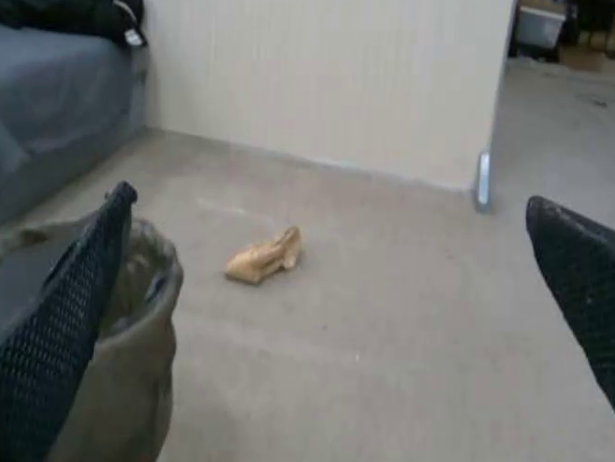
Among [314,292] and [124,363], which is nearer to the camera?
[124,363]

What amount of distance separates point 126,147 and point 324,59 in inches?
28.01

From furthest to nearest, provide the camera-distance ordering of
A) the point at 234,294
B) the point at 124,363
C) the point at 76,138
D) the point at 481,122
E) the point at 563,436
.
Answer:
the point at 481,122
the point at 76,138
the point at 234,294
the point at 563,436
the point at 124,363

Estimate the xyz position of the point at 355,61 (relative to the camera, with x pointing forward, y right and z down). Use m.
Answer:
(1.522, 0.159, -0.420)

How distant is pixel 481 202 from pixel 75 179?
1.229 meters

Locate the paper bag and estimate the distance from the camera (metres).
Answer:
[265,258], 1.030 metres

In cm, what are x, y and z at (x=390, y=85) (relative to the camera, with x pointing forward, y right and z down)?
(152.5, 27.7, -35.9)

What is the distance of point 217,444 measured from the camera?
27.46 inches

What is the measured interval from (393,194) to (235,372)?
0.835m

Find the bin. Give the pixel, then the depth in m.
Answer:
(136, 405), 0.457 m

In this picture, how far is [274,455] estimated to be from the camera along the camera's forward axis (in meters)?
0.693

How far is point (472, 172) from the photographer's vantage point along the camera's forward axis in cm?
156.0

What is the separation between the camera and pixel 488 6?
1406 mm

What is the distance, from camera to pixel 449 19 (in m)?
1.434

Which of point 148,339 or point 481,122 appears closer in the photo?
point 148,339

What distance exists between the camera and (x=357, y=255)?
1.171 metres

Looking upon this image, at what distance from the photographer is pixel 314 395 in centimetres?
79.2

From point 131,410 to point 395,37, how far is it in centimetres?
127.2

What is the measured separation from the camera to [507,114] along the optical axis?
243.6 cm
